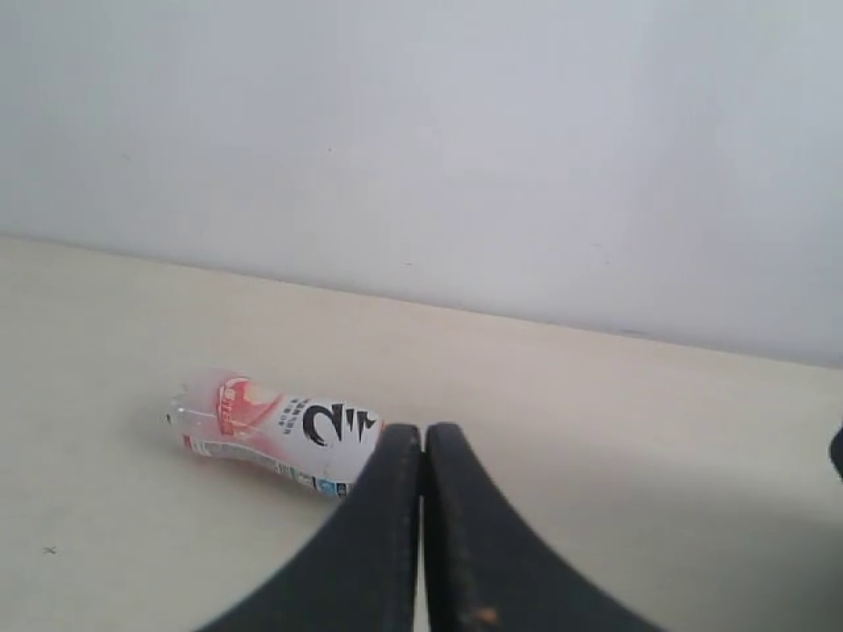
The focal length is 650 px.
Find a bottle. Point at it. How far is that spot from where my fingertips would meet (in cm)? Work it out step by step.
Where the fingertips would meet: at (428, 471), depth ≈ 12.0 cm
Bottle: at (314, 441), depth ≈ 46.2 cm
Ahead = object depth - fingertip depth = 46.2 - 12.0 = 34.2 cm
Right of the fingertips ≈ -7.7 cm
Down from the fingertips ≈ 7.5 cm
Straight-line distance = √(ahead² + right² + down²) = √(34.2² + (-7.7)² + 7.5²) = 35.8 cm
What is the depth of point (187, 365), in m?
0.604
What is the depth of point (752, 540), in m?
0.479
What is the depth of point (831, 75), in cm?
51.1
